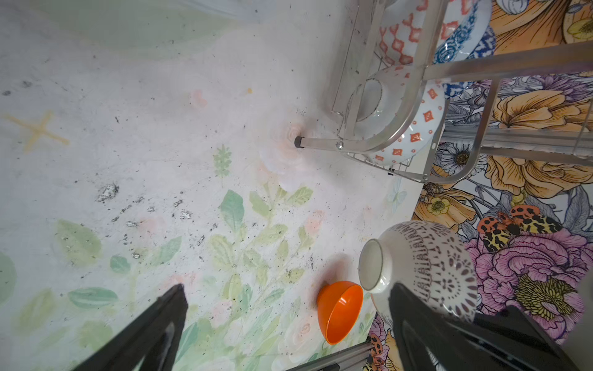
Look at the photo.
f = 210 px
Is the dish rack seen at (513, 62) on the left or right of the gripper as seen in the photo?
right
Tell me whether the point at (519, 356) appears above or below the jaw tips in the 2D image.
below
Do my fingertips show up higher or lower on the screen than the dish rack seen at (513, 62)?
lower
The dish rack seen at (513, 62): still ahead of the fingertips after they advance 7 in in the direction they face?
no
